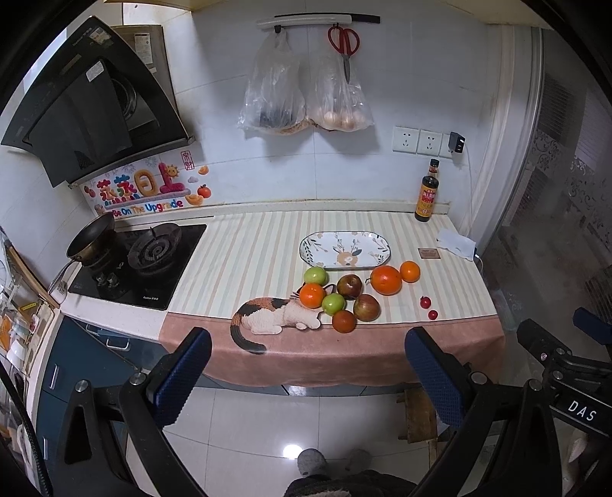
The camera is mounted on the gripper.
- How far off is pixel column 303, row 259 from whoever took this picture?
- ~0.670 m
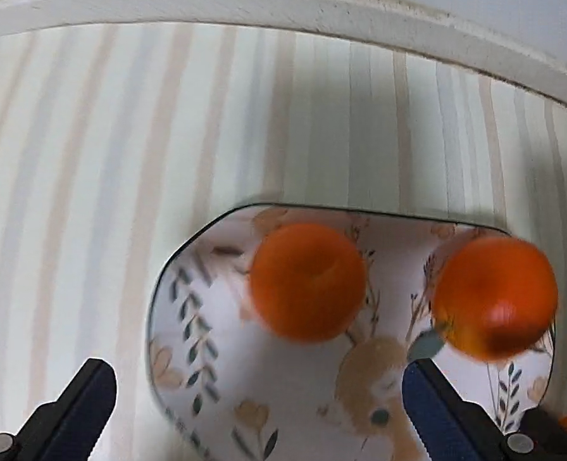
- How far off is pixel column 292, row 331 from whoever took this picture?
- ~0.191 m
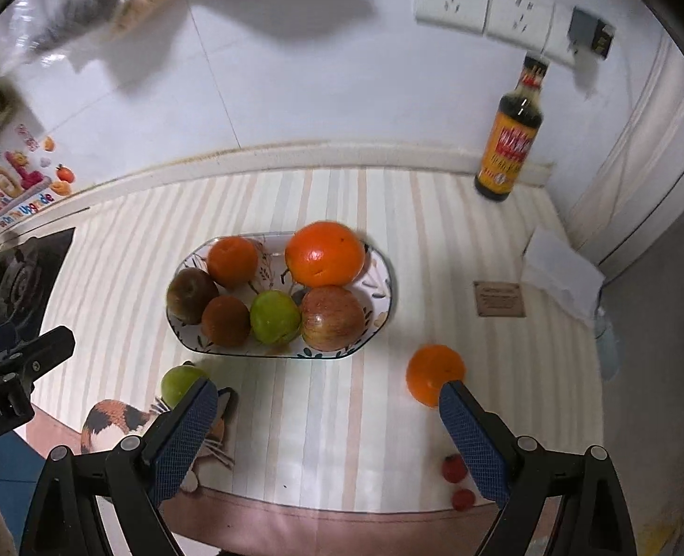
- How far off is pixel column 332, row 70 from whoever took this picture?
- ~0.313 m
